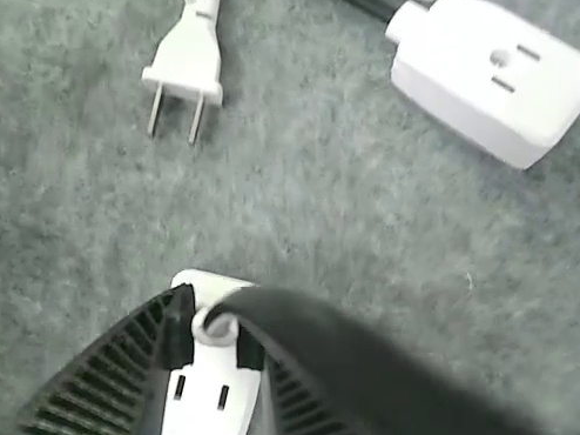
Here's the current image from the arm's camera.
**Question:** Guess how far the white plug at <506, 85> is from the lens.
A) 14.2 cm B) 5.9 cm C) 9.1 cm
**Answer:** A

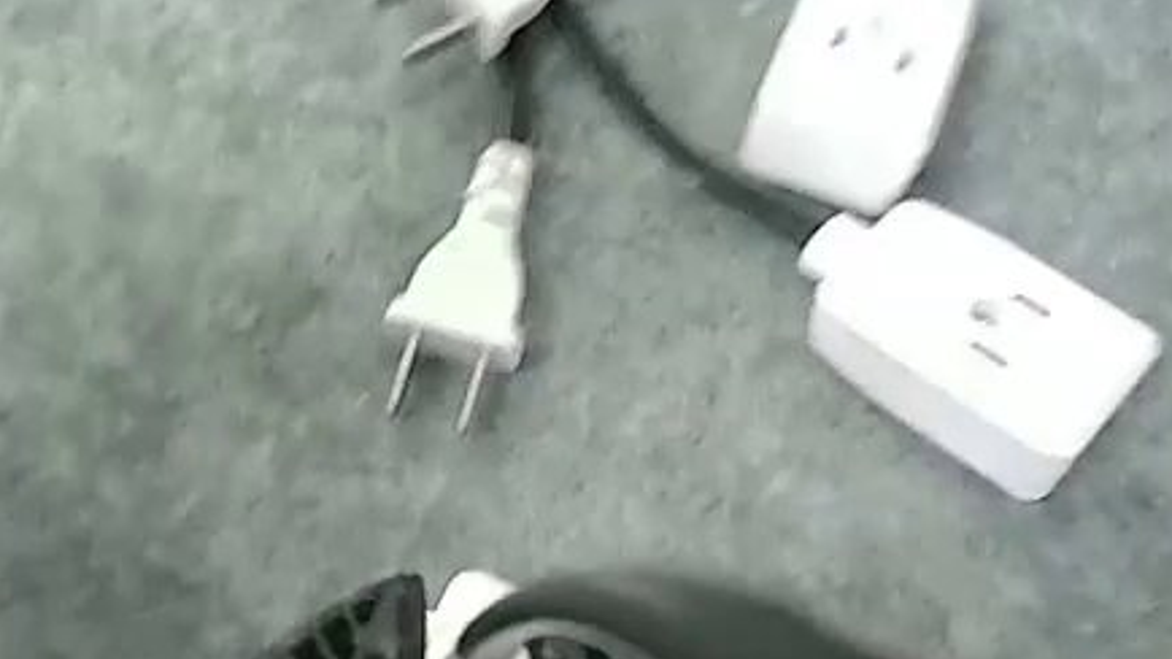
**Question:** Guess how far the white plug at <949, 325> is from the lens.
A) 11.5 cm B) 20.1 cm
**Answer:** B

